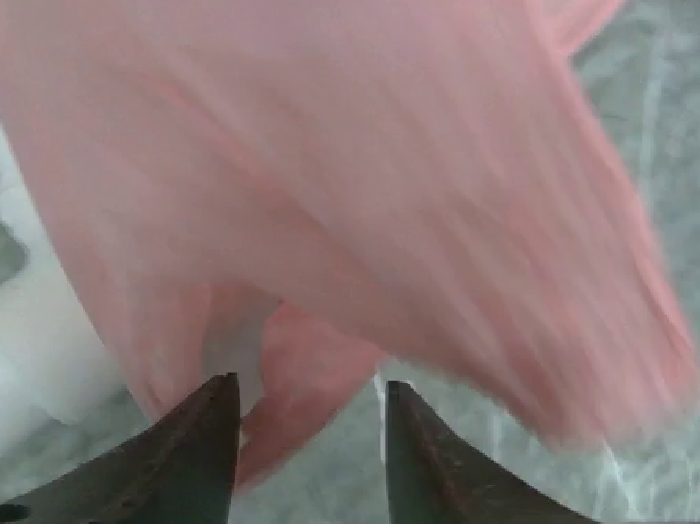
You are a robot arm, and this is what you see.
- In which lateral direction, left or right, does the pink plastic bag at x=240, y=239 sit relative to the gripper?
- Left.
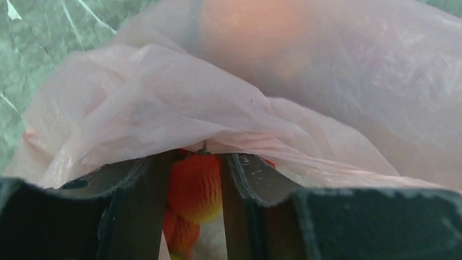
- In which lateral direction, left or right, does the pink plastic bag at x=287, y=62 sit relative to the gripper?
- Right.
